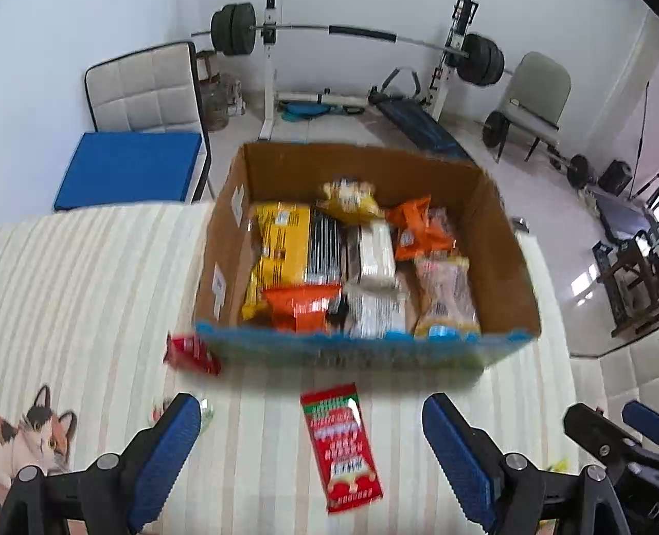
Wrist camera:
**Question:** Depth order question: does the spot at column 379, row 126 come after the table at column 91, row 287 going away from the camera? Return a boolean.
**Answer:** True

**Question:** What is the distance between the camera and the spot at column 399, row 518 in millimeters? Reply in plain English.
**Answer:** Looks like 237 mm.

**Question:** Measure how far the smaller red packet at column 192, row 352 and the long red packet at column 341, row 448 are from each other. (Unit: millimeters) Reply in plain English.
**Answer:** Approximately 180 mm.

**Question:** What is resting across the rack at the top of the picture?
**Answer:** It is a barbell with black weight plates.

**Question:** i need the depth for the spot at column 161, row 299
(Unit: millimeters) Reply in plain English.
**Answer:** Around 338 mm.

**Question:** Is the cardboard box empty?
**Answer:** No, the cardboard box has several packets in it.

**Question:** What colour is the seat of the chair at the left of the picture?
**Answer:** The chair's seat is blue.

